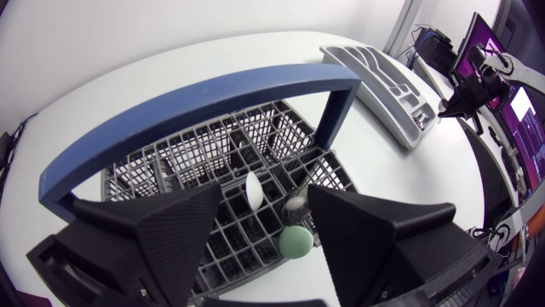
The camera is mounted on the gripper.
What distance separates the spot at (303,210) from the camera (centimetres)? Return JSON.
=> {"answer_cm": 13.1}
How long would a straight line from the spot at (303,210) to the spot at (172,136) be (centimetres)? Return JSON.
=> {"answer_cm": 13.7}
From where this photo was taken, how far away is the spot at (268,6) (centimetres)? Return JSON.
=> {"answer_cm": 55.3}
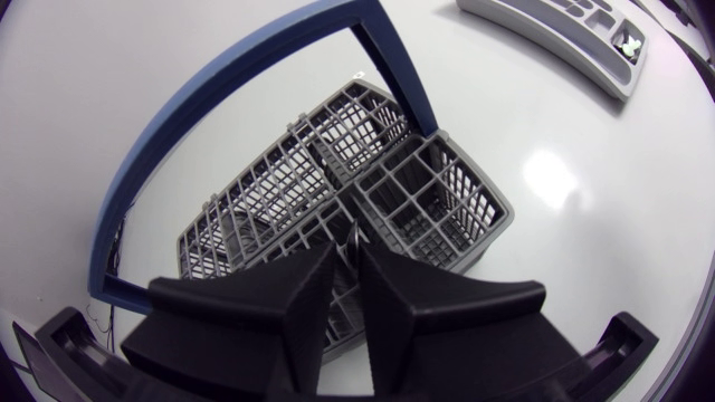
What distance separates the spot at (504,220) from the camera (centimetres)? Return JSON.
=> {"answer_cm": 9.9}
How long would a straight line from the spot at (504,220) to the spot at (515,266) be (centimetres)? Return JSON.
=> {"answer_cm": 12.5}
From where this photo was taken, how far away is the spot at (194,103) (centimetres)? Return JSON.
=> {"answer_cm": 6.4}
